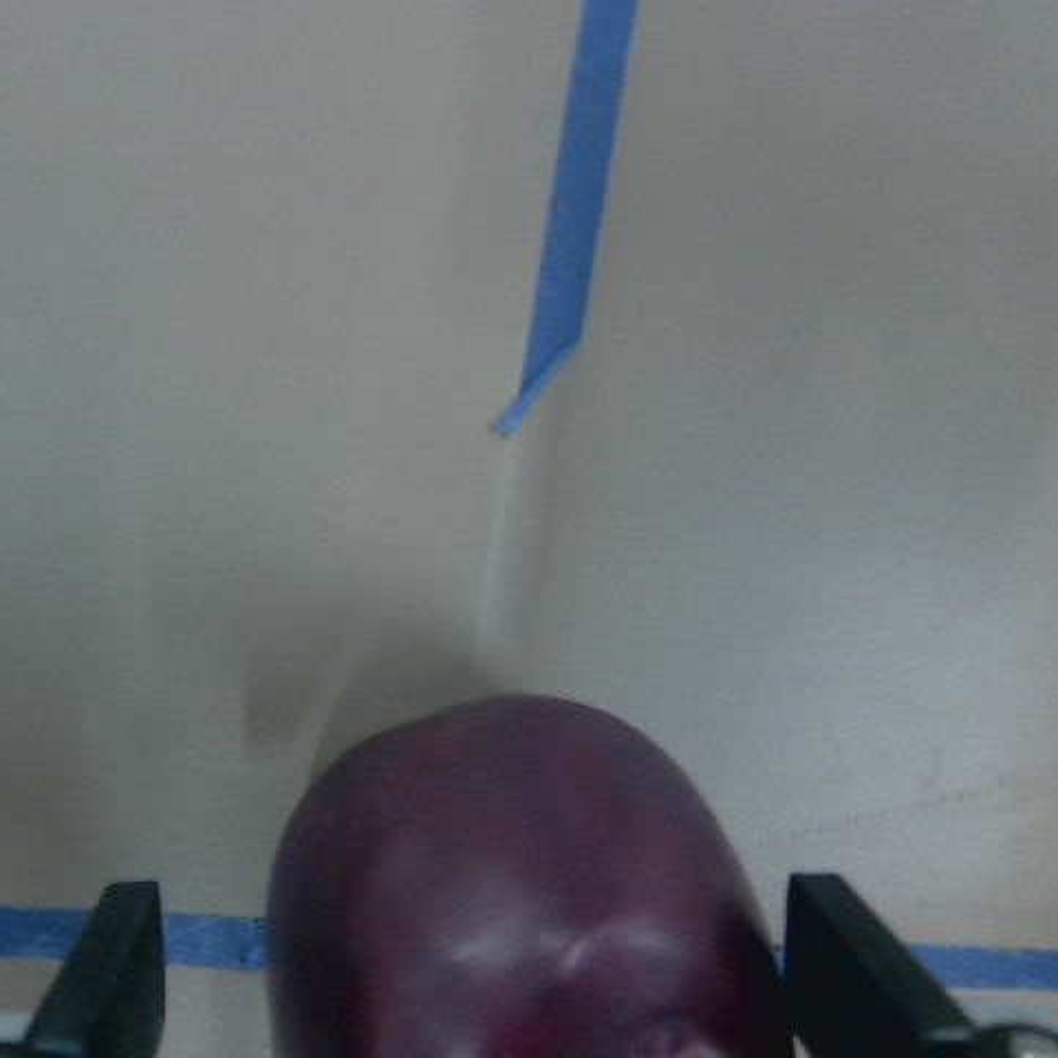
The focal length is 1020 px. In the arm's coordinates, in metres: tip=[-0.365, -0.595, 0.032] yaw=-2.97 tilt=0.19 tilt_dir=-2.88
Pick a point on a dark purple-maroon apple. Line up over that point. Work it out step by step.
Dark purple-maroon apple: at (525, 884)
Spot straight below the gripper: (466, 899)
Gap right in the image ≈ 0.003 m
Gap up in the image ≈ 0.011 m
Image right, in the arm's axes = (cos(yaw), sin(yaw)) = (cos(-2.97), sin(-2.97)) = (-0.985, -0.171)
Image up, in the arm's axes = (-sin(yaw), cos(yaw)) = (0.171, -0.985)
Move = gap right * image right + gap up * image up = 0.003 * (-0.985, -0.171) + 0.011 * (0.171, -0.985) = (-0.001, -0.011) m
Target = tip + move = (-0.365, -0.595) + (-0.001, -0.011) = (-0.366, -0.606) m
Length of the move = sqrt((-0.001)^2 + (-0.011)^2) = 0.011 m
Lined up already (within 0.02 m)? 0.011 < 0.02, so yes
